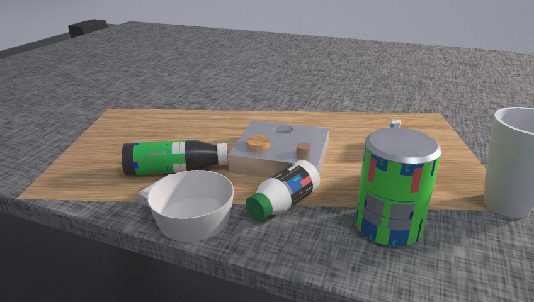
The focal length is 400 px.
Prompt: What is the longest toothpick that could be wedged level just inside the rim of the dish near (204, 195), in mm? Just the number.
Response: 94

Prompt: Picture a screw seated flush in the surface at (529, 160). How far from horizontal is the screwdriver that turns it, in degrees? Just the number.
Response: 6

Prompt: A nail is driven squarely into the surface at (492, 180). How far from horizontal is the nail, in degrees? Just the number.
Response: 8

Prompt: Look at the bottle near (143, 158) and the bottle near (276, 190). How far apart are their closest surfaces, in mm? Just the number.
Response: 84

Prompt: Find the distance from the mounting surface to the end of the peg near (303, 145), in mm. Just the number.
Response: 13

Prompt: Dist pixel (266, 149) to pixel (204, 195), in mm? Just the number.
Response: 113

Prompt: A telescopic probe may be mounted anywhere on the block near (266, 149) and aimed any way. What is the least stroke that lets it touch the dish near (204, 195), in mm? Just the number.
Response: 60

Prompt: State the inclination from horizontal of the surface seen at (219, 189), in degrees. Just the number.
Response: 78

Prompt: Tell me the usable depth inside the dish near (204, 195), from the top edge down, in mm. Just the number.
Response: 36

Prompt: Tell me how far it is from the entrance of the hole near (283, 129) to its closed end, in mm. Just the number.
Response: 10

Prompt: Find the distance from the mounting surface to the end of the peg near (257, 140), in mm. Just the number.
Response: 8

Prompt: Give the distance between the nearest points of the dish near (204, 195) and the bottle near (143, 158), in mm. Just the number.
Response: 44

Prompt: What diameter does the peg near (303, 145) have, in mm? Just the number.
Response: 19

